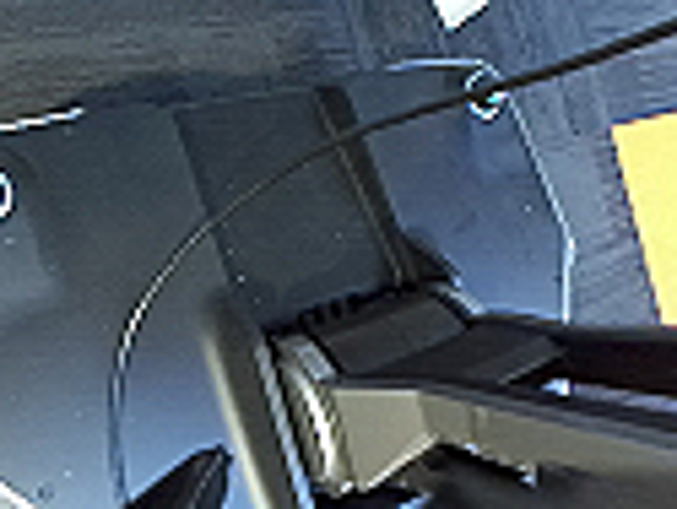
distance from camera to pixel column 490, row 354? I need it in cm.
30.8 cm
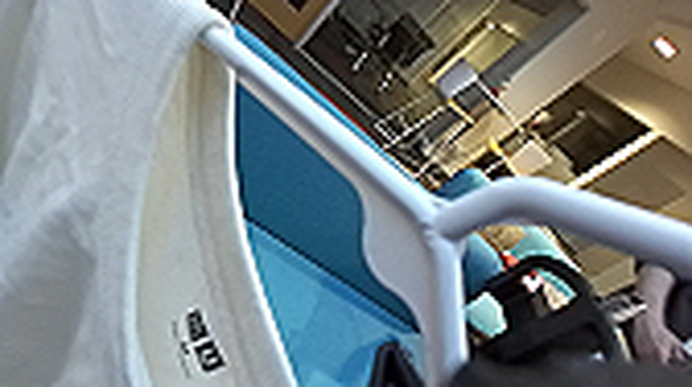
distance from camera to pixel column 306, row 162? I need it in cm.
84.2 cm
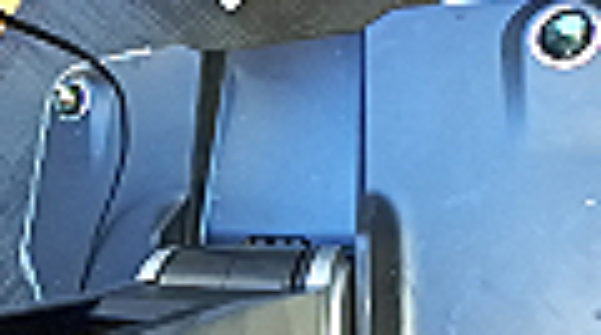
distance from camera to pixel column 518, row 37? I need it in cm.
38.6 cm
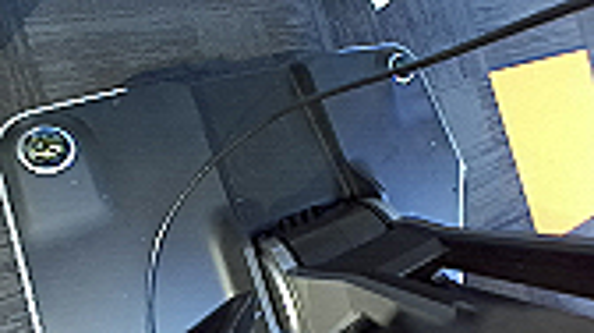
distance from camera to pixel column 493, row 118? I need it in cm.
106.1 cm
